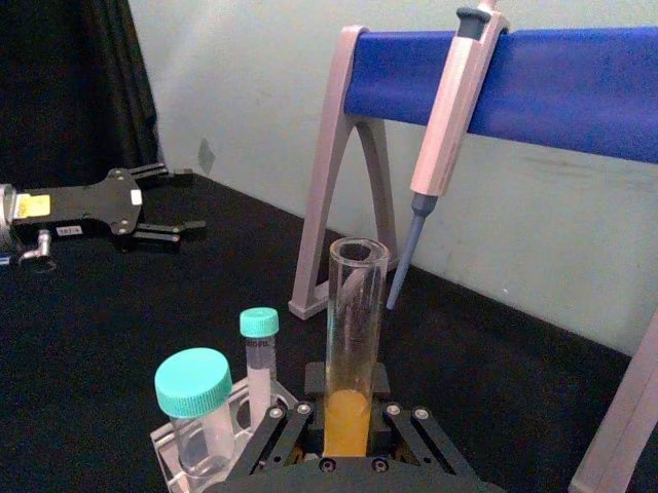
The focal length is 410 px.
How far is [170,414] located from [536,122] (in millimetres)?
261

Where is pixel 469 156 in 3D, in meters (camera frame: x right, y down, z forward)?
(0.149, -0.094, 0.421)

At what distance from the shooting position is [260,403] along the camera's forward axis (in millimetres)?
231

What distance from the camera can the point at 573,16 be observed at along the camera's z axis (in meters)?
0.32

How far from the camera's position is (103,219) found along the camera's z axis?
336mm

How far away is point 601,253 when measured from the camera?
0.36 meters

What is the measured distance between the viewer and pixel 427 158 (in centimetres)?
27.3

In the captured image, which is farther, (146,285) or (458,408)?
(146,285)

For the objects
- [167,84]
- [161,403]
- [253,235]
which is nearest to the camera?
[161,403]

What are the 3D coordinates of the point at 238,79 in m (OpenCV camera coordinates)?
(-0.145, -0.275, 0.661)

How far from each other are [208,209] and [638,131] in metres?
0.60

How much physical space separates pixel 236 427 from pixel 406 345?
20.0cm

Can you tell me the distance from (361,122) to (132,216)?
0.22 metres

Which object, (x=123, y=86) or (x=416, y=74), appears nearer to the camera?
(x=416, y=74)

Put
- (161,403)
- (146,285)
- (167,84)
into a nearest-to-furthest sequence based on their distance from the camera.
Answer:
(161,403), (146,285), (167,84)

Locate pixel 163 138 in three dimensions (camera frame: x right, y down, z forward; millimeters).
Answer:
(-375, -251, 930)

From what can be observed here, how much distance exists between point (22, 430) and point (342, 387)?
0.980 feet

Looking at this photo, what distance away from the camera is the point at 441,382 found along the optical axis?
34.2 centimetres

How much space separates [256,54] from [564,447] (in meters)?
0.61

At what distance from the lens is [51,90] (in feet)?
2.64

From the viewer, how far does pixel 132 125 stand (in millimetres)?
900

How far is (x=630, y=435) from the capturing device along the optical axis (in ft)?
0.76
